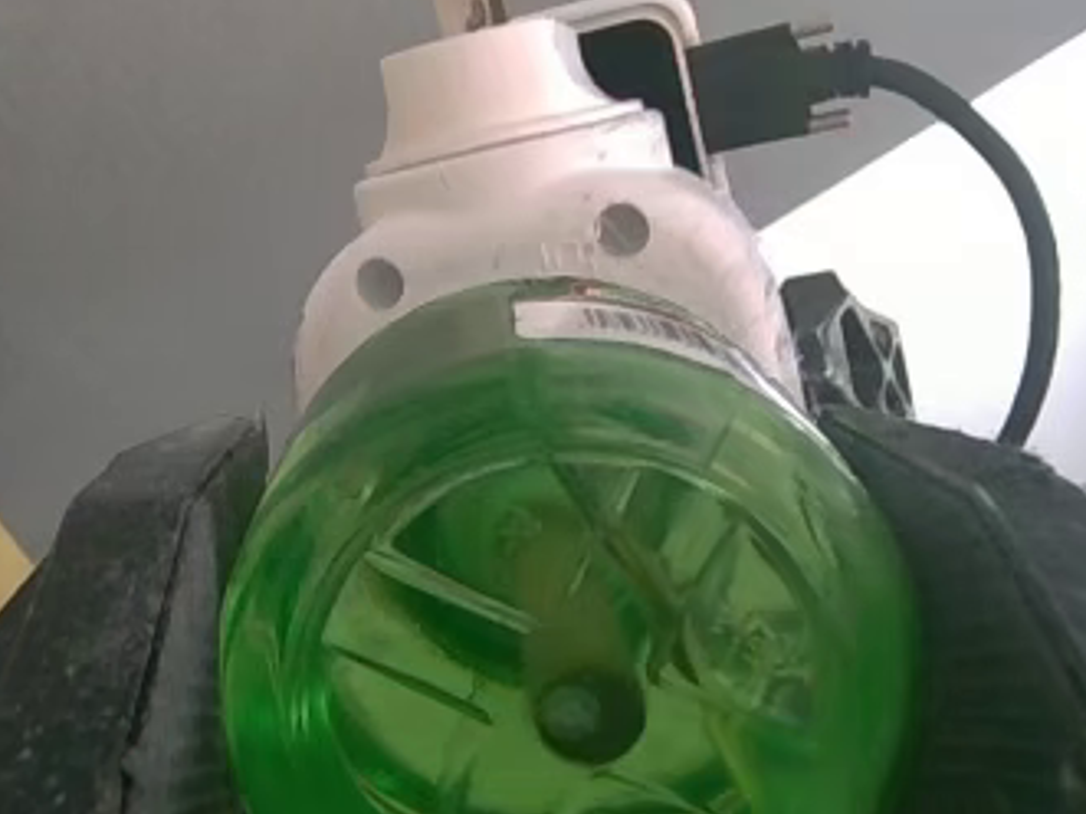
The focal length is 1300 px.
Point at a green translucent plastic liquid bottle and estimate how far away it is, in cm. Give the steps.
Location: (572, 635)
Opposite edges: (266, 496), (885, 806)
Apparent size = √((885 - 266)² + (806 - 496)²) = 692 px
Physical size ≈ 4.1 cm
Distance from the camera = focal length × physical size / apparent size = 1300 × 4.1 / 692 = 7.7 cm
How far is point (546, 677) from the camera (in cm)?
7.7
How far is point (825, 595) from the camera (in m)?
0.074
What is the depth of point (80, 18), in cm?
69.3
